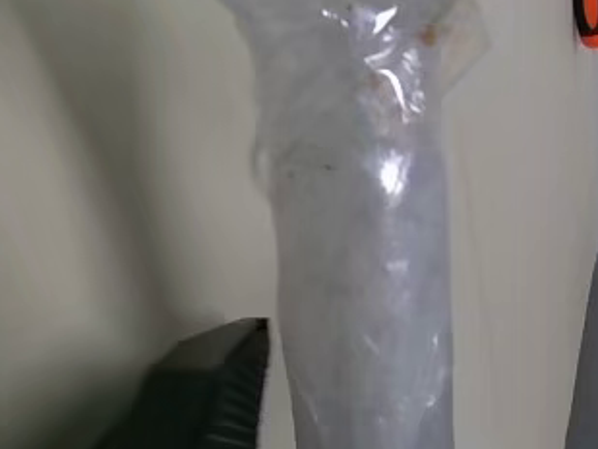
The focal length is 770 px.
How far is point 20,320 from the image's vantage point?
83 mm

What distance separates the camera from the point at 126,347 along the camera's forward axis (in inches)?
3.79

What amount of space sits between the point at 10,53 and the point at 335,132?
0.035 m

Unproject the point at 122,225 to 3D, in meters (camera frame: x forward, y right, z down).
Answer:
(0.096, -0.021, 0.000)

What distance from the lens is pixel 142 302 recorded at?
0.324ft

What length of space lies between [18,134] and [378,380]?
4.7 centimetres

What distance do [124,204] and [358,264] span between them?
31 mm

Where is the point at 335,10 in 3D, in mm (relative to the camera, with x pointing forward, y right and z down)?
(82, 4, -22)

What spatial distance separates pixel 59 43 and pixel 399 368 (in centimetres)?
5.2

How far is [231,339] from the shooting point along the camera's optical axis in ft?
0.299

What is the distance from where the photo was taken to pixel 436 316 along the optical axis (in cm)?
8.6

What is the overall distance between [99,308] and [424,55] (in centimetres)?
4.7

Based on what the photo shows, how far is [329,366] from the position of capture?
0.285 feet

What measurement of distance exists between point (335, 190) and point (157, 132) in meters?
0.028

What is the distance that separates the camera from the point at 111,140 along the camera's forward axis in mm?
94

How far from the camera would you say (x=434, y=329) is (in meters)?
0.086

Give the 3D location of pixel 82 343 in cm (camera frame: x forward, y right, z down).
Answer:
(9.0, -2.5, 1.4)

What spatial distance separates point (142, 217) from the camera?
0.323 feet
